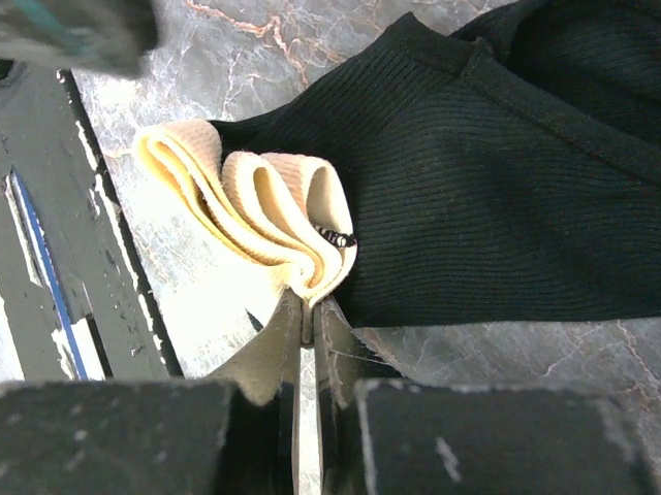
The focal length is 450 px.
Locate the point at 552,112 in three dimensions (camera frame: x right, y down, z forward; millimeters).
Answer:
(55, -34, 113)

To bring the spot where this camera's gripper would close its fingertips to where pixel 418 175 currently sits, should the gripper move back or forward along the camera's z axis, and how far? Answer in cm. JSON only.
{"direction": "back", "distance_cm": 2.1}

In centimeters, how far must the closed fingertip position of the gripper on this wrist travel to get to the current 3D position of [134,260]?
10.5

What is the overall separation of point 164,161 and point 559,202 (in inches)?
4.13

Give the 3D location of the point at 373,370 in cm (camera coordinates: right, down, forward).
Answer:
(0.8, 2.3, 8.2)

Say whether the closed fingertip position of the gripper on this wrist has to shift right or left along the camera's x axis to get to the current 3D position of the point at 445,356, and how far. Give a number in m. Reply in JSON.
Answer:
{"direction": "right", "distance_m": 0.042}

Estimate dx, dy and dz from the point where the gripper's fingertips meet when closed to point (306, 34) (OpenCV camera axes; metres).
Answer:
(-0.002, -0.094, 0.010)

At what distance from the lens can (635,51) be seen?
0.357 feet

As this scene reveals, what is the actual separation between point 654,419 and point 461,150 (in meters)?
0.084

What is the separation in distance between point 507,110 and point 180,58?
14.0 cm

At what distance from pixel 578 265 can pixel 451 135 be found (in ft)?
0.154

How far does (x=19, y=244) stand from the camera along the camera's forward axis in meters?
0.249

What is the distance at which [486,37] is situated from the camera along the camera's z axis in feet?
0.396

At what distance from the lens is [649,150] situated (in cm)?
10.7

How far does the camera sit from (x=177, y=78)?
191 millimetres

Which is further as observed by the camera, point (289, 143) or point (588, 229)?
point (289, 143)

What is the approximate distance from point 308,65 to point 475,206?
0.081 m

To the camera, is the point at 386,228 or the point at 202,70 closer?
the point at 386,228

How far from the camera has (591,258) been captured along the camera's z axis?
0.376 ft

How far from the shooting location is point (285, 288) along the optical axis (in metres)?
0.138

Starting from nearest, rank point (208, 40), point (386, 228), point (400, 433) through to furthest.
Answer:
point (400, 433) → point (386, 228) → point (208, 40)

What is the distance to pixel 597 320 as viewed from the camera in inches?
4.62

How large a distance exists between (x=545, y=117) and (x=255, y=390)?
9.7 cm

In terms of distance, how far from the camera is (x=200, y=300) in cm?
18.8

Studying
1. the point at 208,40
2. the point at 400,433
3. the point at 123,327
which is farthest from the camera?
the point at 123,327

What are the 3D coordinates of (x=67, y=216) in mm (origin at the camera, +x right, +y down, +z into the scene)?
(-140, -17, 231)

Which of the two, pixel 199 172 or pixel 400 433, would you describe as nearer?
pixel 400 433
